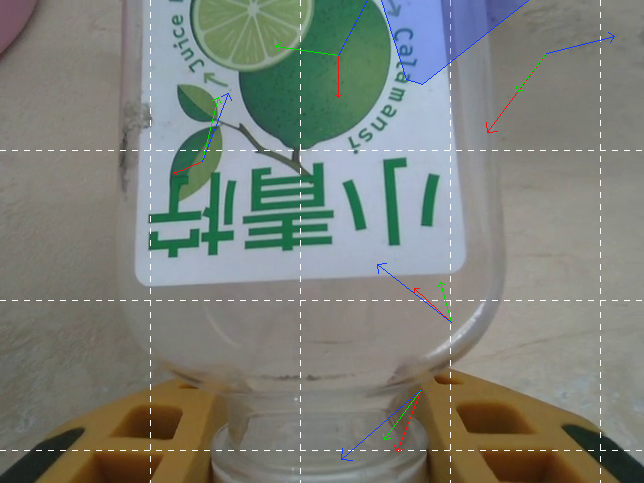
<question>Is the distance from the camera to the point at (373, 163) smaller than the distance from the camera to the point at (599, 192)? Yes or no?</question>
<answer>Yes.</answer>
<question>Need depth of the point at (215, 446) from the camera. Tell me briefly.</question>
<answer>The depth of the point at (215, 446) is 6.1 cm.</answer>
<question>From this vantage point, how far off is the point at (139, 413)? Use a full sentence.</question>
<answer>Measured from the camera, the point at (139, 413) is 6.7 cm away.</answer>
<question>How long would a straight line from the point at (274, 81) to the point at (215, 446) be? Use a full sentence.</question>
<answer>Measured in 3D, the distance from the point at (274, 81) to the point at (215, 446) is 5.9 cm.</answer>
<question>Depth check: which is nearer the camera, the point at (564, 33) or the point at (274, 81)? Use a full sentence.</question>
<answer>Checking the point at (564, 33) against the point at (274, 81), the one with less depth is the point at (274, 81).</answer>
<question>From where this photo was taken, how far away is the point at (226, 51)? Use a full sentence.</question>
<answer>The z-distance from the camera to the point at (226, 51) is 6.7 cm.</answer>
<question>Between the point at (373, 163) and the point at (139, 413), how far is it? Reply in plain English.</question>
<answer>Straight-line distance, the point at (139, 413) to the point at (373, 163): 5.8 cm.</answer>
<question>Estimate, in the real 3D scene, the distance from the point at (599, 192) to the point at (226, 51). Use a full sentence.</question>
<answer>The distance of the point at (599, 192) from the point at (226, 51) is about 27.4 cm.</answer>
